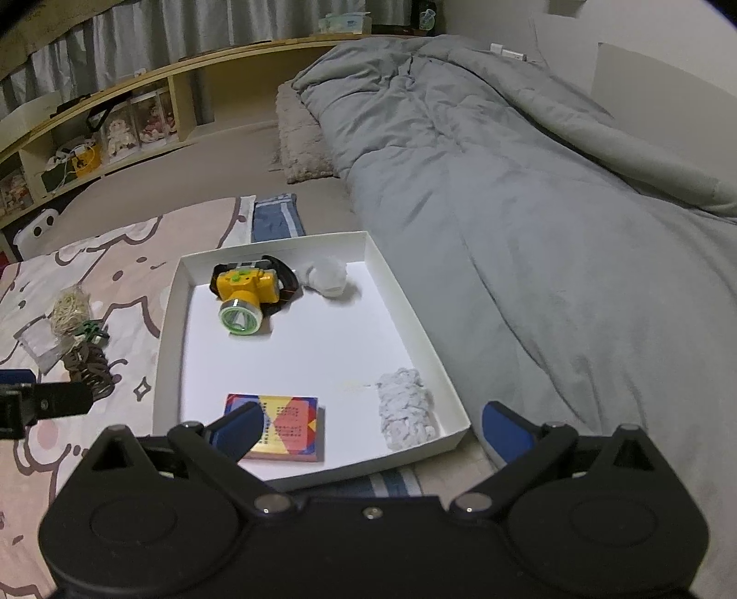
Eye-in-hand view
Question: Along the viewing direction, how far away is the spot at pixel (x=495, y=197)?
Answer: about 34.5 centimeters

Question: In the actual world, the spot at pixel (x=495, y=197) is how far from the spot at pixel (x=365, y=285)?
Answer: about 20.8 centimeters

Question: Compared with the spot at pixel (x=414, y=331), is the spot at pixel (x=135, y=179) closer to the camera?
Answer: no

